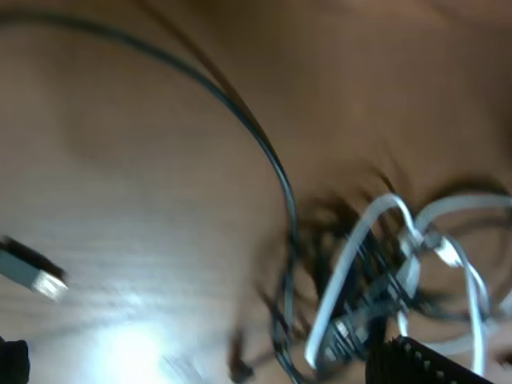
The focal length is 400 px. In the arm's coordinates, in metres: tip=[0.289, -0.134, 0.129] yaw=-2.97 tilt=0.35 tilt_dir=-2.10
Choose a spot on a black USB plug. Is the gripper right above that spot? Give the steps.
Black USB plug: pixel (18, 262)
Where the gripper would land: (141, 232)
Gap right in the image ≈ -0.067 m
Gap up in the image ≈ -0.014 m
Image right, in the arm's axes = (cos(yaw), sin(yaw)) = (cos(-2.97), sin(-2.97)) = (-0.985, -0.171)
Image up, in the arm's axes = (-sin(yaw), cos(yaw)) = (0.171, -0.985)
Move = gap right × image right + gap up × image up = -0.067 × (-0.985, -0.171) + (-0.014) × (0.171, -0.985) = (0.064, 0.025) m
Goal = tip + move = (0.289, -0.134) + (0.064, 0.025) = (0.353, -0.109) m
Distance to move = √(0.064² + 0.025²) = 0.069 m
Lined up (within 0.02 m)? 0.069 ≥ 0.02, so no
